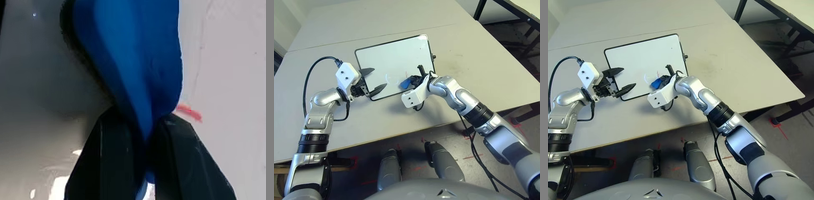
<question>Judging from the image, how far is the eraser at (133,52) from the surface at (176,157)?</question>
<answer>1.3 inches.</answer>
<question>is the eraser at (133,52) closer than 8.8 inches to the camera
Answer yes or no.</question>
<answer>Yes.</answer>
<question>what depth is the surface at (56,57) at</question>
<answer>4.8 inches.</answer>
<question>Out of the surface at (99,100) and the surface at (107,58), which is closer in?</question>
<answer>The surface at (107,58).</answer>
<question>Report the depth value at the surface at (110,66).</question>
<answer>4.1 inches.</answer>
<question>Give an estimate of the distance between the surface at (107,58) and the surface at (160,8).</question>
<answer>0.9 inches.</answer>
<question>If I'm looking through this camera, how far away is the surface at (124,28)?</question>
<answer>4.1 inches.</answer>
